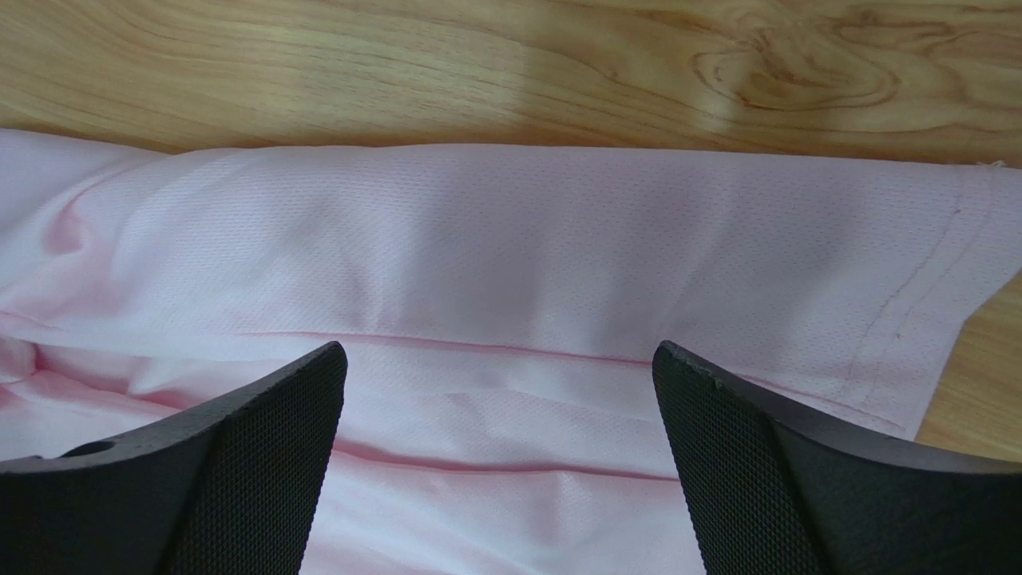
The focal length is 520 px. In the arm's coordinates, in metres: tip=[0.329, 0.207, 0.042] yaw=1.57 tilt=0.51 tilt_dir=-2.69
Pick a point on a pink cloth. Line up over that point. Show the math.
Pink cloth: pixel (498, 266)
Spot straight below the gripper: (517, 314)
Gap right in the image ≈ -0.006 m
Gap up in the image ≈ 0.016 m
Image right, in the arm's axes = (cos(yaw), sin(yaw)) = (cos(1.57), sin(1.57)) = (0.001, 1.000)
Image up, in the arm's axes = (-sin(yaw), cos(yaw)) = (-1.000, 0.001)
Move = gap right × image right + gap up × image up = -0.006 × (0.001, 1.000) + 0.016 × (-1.000, 0.001) = (-0.016, -0.006) m
Goal = tip + move = (0.329, 0.207) + (-0.016, -0.006) = (0.313, 0.201) m
Distance to move = √((-0.016)² + (-0.006)²) = 0.017 m
Lined up before moving (within 0.02 m)? 0.017 < 0.02, so yes
